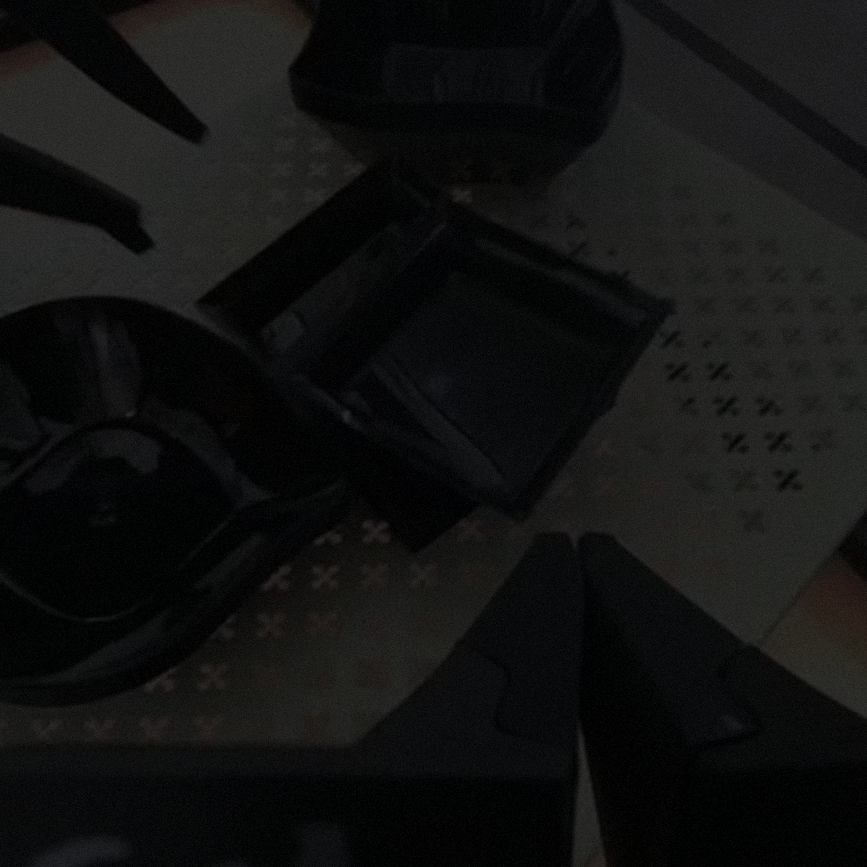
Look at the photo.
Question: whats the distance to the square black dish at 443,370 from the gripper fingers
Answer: 100 mm.

